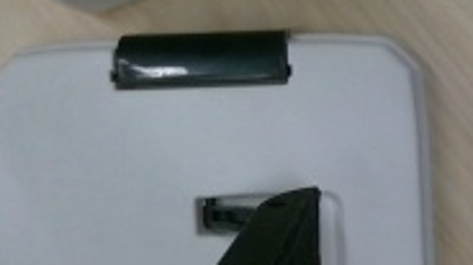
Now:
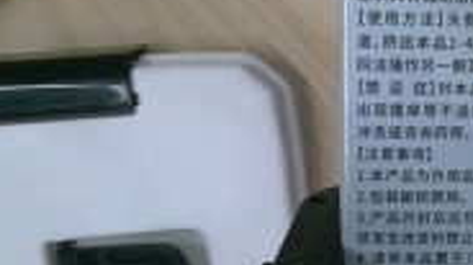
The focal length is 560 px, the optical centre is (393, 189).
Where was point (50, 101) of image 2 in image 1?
[214, 69]
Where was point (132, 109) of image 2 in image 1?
[285, 79]
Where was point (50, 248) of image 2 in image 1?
[199, 203]
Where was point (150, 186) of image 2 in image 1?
[294, 150]
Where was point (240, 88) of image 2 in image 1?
[381, 65]
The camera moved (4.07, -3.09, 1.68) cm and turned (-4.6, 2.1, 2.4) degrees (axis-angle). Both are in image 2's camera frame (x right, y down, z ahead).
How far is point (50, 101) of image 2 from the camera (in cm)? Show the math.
Same point in image 1: (214, 69)
Lens distortion: small
Without the rotation = (214, 69) rotated by (4.6, -2.1, -2.4) degrees = (181, 28)
Parallax in x = 181 - 50 = 131 px
Pixels from centre = 181 - 393 = -212 px
Depth = (focal length * move right - pixels from centre * move ahead) / parallax = (560 * 4.07 - (-212) * 1.68) / 131 = (2279.2 - (-356.16)) / 131 = 2635.36 / 131 = 20.1 cm
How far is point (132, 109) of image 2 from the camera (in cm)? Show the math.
Same point in image 1: (285, 79)
Lens distortion: small
Without the rotation = (285, 79) rotated by (4.6, -2.1, -2.4) degrees = (256, 36)
Parallax in x = 256 - 132 = 124 px
Pixels from centre = 256 - 393 = -137 px
Depth = (focal length * move right - pixels from centre * move ahead) / parallax = (560 * 4.07 - (-137) * 1.68) / 124 = (2279.2 - (-230.16)) / 124 = 2509.36 / 124 = 20.2 cm
